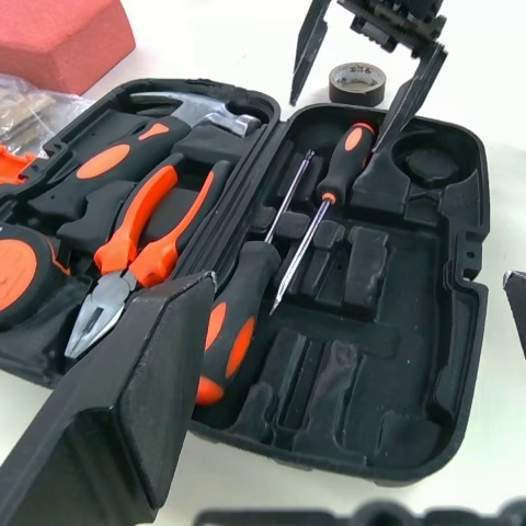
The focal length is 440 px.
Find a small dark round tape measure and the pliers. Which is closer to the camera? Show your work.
Small dark round tape measure: at (356, 82), depth ≈ 37.1 cm
Pliers: at (125, 267), depth ≈ 22.8 cm
Comparison: 22.8 < 37.1
Closer to the camera: pliers
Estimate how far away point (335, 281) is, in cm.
23.3
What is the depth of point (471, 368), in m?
0.188
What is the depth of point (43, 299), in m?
0.215
